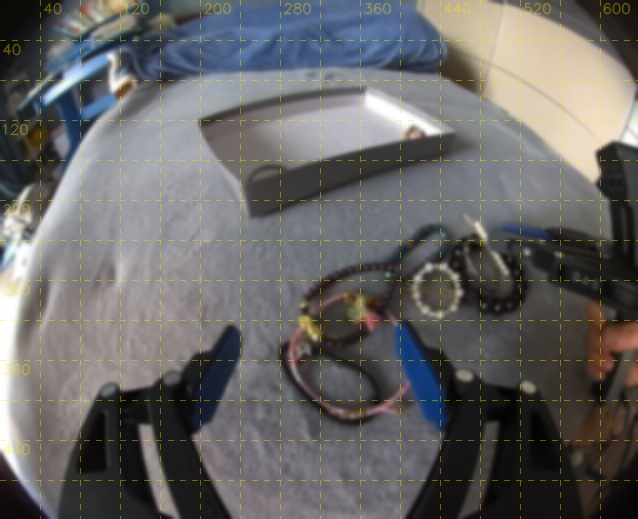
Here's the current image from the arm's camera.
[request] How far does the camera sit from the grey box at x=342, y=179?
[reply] That's 21.5 cm.
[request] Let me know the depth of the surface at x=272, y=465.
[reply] I'd estimate 9.4 cm.
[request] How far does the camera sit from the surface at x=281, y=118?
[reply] It's about 31.4 cm away.
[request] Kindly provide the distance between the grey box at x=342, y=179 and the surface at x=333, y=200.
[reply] Close to 2.4 cm.
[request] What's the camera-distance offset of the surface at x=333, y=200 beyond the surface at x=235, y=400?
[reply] The surface at x=333, y=200 is farther by 9.5 cm.
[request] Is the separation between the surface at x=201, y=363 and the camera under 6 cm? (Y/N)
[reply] N
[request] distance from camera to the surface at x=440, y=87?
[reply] Roughly 62.1 cm.
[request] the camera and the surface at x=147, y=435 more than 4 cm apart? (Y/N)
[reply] Y
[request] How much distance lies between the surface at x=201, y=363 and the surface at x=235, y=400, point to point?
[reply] They're about 5.4 cm apart.
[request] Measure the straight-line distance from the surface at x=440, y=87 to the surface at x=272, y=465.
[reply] They're about 100.5 cm apart.
